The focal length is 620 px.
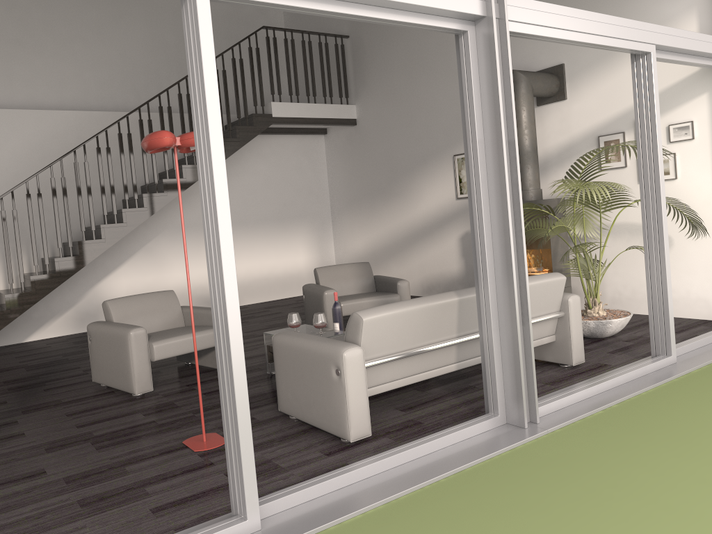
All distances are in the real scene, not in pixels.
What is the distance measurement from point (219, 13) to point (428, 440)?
9413 millimetres

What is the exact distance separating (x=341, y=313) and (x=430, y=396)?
4.21 feet

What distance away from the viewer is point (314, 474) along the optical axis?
300cm

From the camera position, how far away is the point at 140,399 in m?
4.67

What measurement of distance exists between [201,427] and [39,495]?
1016 mm

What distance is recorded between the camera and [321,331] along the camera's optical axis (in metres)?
4.82

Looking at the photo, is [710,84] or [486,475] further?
[710,84]

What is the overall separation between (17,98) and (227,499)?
318 inches

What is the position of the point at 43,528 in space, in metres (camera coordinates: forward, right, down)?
(2.68, -1.36, 1.24)

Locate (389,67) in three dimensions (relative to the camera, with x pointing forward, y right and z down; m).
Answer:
(9.02, 0.48, -2.58)

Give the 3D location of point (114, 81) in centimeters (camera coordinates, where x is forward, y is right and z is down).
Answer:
(961, -377, -252)

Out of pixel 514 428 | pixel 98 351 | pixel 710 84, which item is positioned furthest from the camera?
pixel 710 84

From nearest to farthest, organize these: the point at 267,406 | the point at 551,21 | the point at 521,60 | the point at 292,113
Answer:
the point at 551,21, the point at 267,406, the point at 521,60, the point at 292,113

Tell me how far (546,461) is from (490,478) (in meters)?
0.33

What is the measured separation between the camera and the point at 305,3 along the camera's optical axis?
2707 mm

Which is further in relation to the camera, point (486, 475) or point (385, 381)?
point (385, 381)

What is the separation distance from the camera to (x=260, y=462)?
3220 mm

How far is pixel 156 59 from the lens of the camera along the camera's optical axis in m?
9.99

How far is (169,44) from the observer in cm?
1012

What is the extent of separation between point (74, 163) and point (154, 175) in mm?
953

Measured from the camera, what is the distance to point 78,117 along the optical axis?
27.5 feet

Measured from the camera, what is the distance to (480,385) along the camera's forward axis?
13.9 ft

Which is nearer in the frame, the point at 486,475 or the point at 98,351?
the point at 486,475
